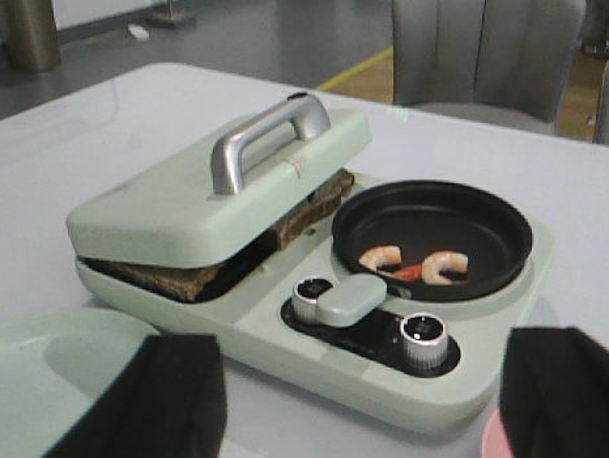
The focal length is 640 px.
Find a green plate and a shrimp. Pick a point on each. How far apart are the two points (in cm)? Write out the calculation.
Green plate: at (9, 393), depth ≈ 47.3 cm
Shrimp: at (439, 262), depth ≈ 50.7 cm
Difference in the image plane ≈ 33.2 cm
Depth difference = 50.7 - 47.3 = 3.4 cm
Straight-line distance = √(difference in the image plane² + depth difference²) = √(33.2² + 3.4²) = 33.4 cm
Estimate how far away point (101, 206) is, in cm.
51.3
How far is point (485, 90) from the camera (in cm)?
182.0
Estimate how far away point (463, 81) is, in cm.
182.1
